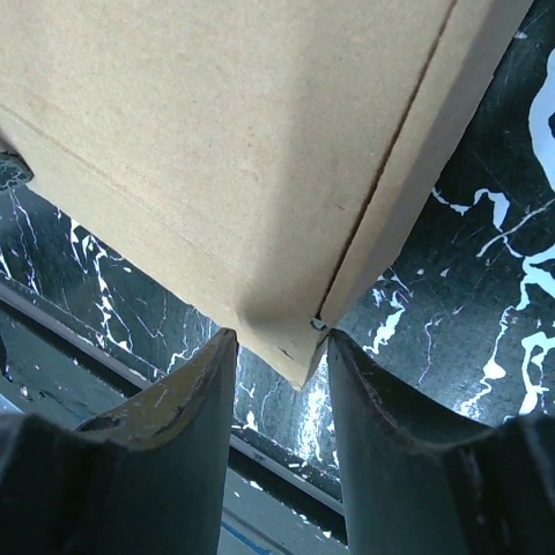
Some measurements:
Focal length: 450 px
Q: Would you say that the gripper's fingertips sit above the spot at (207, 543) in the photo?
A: yes
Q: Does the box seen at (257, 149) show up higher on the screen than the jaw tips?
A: yes
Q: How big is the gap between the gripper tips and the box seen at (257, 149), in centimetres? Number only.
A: 6.5
